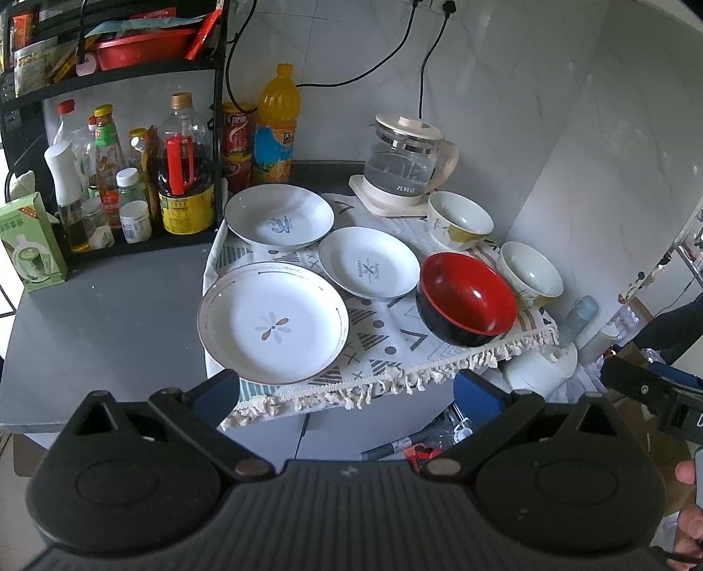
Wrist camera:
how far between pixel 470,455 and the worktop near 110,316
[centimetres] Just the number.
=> 51.1
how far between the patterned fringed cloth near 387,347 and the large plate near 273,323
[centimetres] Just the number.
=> 16.5
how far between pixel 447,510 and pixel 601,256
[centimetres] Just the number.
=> 123.5
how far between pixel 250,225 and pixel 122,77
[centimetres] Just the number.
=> 36.2
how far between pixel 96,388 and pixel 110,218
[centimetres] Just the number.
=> 30.9
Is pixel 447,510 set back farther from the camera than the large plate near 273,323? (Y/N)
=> N
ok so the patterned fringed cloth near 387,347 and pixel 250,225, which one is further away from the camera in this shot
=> pixel 250,225
